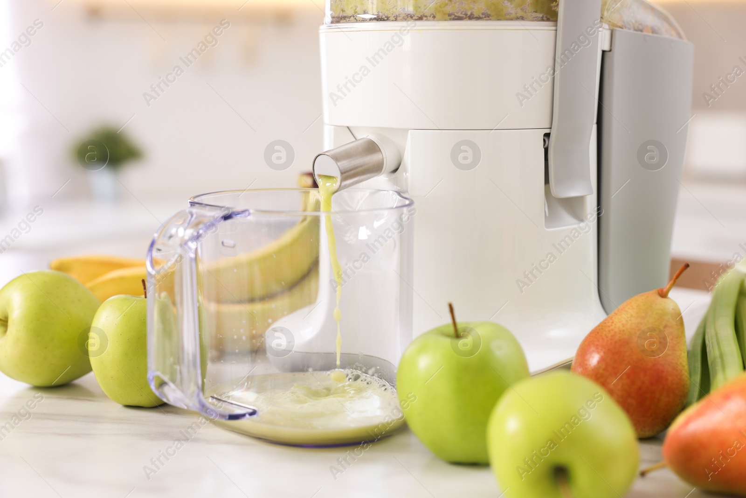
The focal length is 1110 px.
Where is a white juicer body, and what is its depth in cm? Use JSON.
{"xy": [508, 166], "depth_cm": 73.0}
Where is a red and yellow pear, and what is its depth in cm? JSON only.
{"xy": [641, 359], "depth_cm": 65.6}
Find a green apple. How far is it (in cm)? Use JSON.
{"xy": [457, 386], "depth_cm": 62.7}
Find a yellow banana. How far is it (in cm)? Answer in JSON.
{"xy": [265, 263], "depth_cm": 67.0}
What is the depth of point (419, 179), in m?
0.729
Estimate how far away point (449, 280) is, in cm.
73.3
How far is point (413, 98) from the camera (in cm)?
72.0
